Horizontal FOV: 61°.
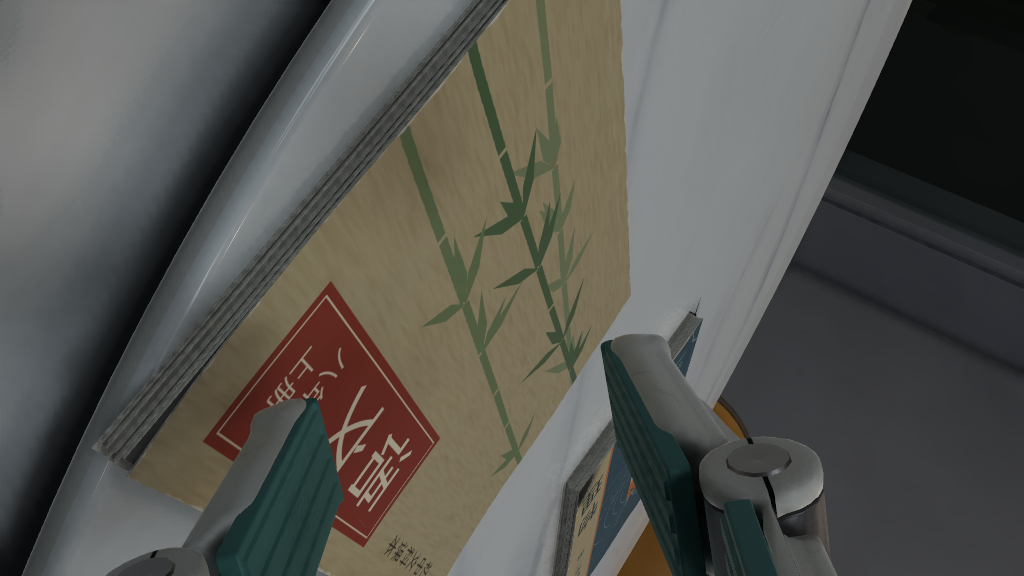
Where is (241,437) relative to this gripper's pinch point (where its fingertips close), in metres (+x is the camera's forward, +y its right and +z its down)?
(0.041, -0.057, 0.003)

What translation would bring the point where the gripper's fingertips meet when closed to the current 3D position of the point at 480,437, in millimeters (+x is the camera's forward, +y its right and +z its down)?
(194, -5, 29)

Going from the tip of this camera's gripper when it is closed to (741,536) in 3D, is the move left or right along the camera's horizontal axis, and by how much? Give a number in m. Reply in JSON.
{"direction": "right", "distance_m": 0.037}

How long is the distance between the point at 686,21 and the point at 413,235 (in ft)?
0.619

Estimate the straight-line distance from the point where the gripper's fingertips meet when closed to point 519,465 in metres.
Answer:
0.305

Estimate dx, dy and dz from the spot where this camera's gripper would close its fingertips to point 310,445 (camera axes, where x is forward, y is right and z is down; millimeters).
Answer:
(2, -31, -2)

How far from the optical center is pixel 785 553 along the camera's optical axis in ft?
0.341

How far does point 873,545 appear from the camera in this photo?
6.434ft

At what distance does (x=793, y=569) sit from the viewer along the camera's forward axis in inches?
3.97

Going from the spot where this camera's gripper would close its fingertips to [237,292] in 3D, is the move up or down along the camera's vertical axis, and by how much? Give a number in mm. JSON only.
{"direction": "up", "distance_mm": 32}

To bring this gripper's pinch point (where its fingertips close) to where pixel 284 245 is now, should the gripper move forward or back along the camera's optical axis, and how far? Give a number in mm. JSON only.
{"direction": "forward", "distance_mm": 28}

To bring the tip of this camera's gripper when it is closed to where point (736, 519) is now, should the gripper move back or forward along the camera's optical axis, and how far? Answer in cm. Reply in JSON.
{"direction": "back", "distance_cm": 5.7}

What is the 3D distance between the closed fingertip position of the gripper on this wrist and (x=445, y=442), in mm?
164

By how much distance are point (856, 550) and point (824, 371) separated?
1.576 ft

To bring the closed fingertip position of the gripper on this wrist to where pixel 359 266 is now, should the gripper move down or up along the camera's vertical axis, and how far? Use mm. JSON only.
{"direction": "up", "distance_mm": 38}

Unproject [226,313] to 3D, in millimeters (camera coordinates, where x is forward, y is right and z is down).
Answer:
(192, -63, 6)

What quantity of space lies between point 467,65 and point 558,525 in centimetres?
47.8

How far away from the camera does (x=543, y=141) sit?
0.278m

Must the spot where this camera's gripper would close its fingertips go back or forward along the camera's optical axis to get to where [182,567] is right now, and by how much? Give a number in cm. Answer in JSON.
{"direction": "back", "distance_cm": 4.4}

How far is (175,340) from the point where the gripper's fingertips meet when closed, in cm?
7.0
